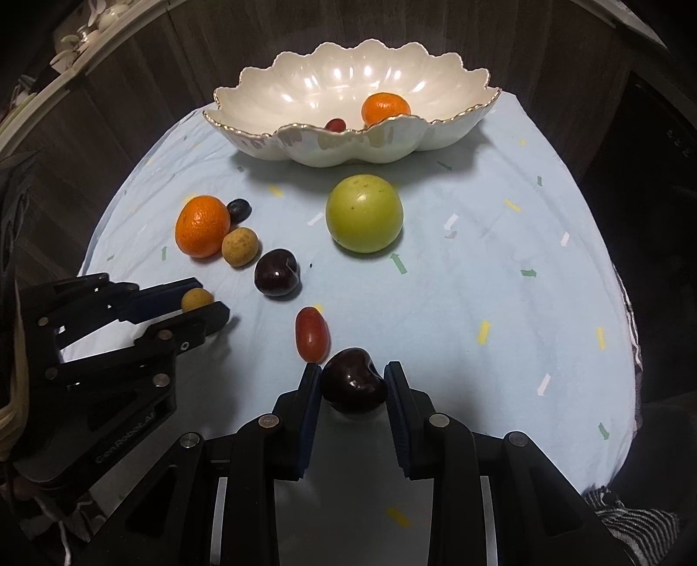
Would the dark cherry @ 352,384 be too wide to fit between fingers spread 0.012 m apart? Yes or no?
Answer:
Yes
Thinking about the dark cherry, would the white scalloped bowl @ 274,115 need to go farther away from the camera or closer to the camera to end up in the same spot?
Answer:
closer
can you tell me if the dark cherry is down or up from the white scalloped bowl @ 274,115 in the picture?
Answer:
down
